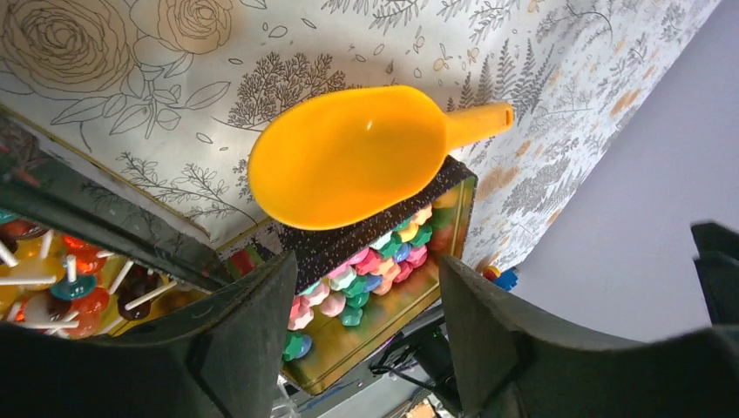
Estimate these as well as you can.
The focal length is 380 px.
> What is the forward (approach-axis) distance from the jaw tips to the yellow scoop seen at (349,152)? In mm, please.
57 millimeters.
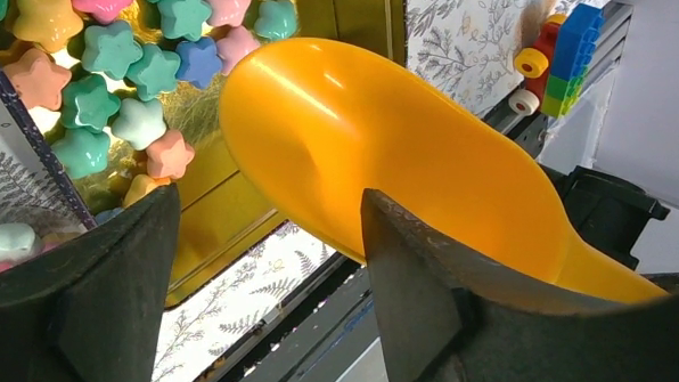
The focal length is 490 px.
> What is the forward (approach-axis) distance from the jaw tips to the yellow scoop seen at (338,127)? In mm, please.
38 millimeters.
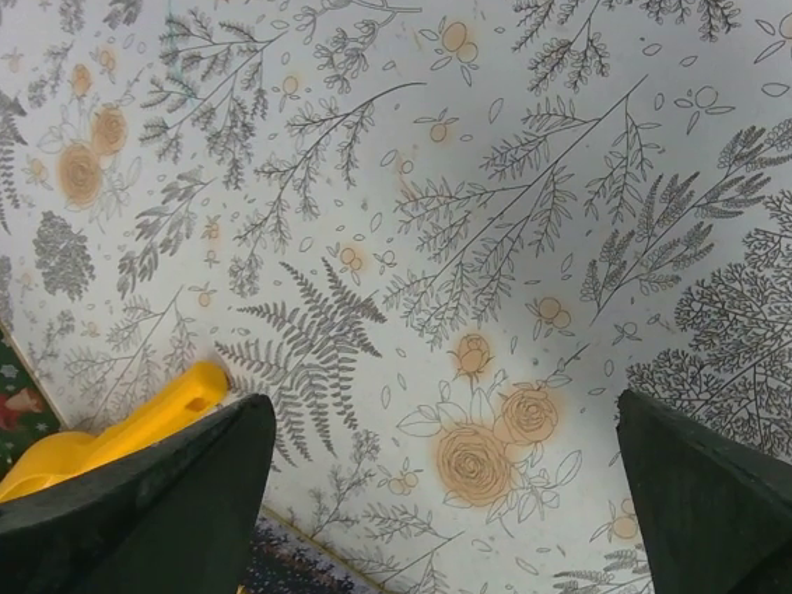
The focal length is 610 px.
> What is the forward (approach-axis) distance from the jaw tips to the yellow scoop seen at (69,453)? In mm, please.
102 millimeters.
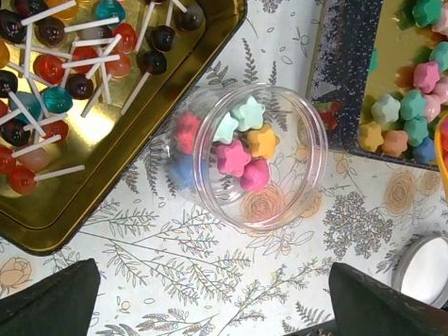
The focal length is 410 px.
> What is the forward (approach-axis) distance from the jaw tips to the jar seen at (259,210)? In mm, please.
120 millimeters.
